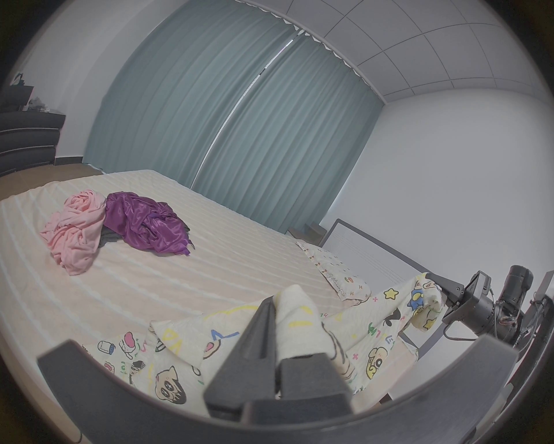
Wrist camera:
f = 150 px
From the lens, the spot at pixel (167, 176) is about 4.4 feet away.
The camera sees the spot at pixel (296, 148) at a depth of 5.3 feet.
The distance of the spot at pixel (161, 172) from the spot at pixel (222, 285) is about 5.1 feet.
The spot at pixel (161, 172) is at a depth of 4.3 feet.
From the lens, the spot at pixel (251, 184) is about 5.3 feet away.
